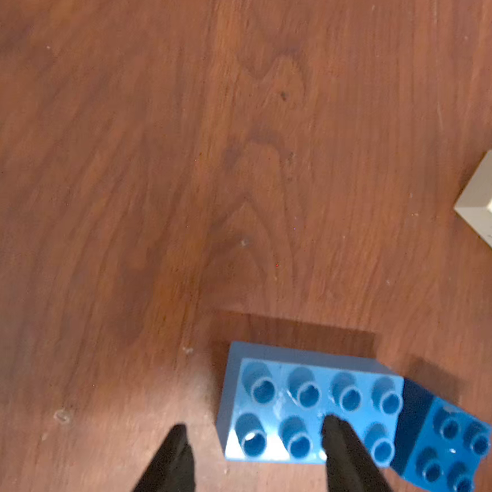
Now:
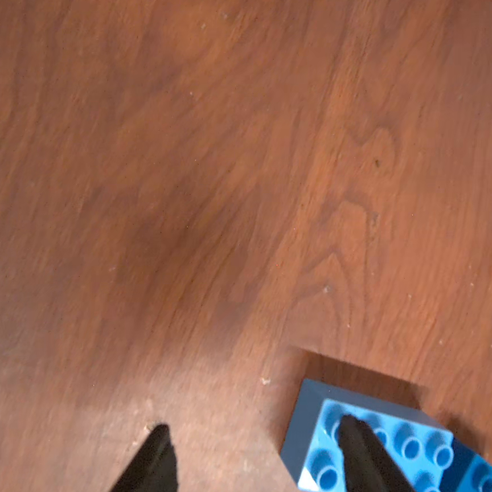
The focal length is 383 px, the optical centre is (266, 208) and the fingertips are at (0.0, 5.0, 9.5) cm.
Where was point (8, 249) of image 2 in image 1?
out of view
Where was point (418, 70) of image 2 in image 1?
out of view
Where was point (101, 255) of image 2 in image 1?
out of view
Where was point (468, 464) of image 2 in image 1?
[428, 409]
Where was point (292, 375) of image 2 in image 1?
[217, 339]
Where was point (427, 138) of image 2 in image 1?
[339, 59]
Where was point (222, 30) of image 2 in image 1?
out of view
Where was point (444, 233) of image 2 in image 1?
[375, 162]
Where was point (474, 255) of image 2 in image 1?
[415, 182]
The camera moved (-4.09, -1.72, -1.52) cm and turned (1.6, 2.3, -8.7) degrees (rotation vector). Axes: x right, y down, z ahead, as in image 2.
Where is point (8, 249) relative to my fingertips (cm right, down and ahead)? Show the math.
In image 1: out of view, so can't triangulate
Estimated depth ≈ 12.3 cm
Right of the camera = (x − centre x) × depth ÷ focal length = (8 − 266) × 12.3 ÷ 383 = -8.3 cm
Down from the camera = (y − centre y) × depth ÷ focal length = (249 − 208) × 12.3 ÷ 383 = 1.3 cm
Offset = (right, down, depth) − fingertips = (-8.3, 1.3, 12.3) − (0.0, 5.0, 9.5) = (-8.3, -3.7, 2.8) cm
Is that point where the fingertips would close? no
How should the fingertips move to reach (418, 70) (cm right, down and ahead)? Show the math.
In image 1: out of view, so can't triangulate
Estimated depth ≈ 16.7 cm
Right of the camera ≈ 6.6 cm
Down from the camera ≈ -5.6 cm
Offset = (right, down, depth) − fingertips = (6.6, -5.6, 16.7) − (0.0, 5.0, 9.5) = (6.6, -10.6, 7.2) cm
Is that point where the fingertips would close? no
